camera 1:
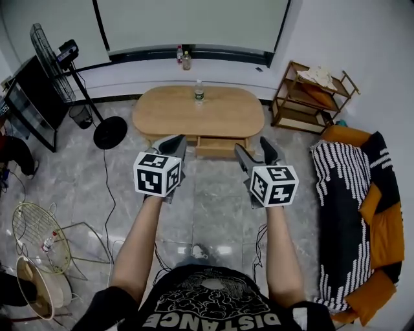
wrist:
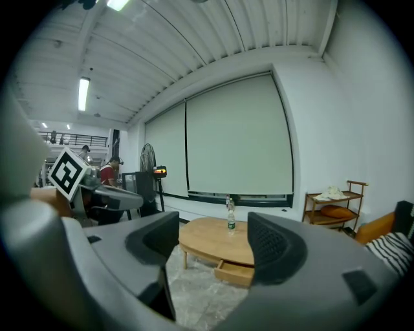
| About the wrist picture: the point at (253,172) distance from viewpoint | 5 ft |
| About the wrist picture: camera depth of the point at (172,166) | 7 ft |
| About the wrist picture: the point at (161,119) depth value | 8 ft |
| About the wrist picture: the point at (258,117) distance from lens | 4 ft |
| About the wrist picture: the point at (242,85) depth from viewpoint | 5 ft |
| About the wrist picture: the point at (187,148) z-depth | 6 ft |
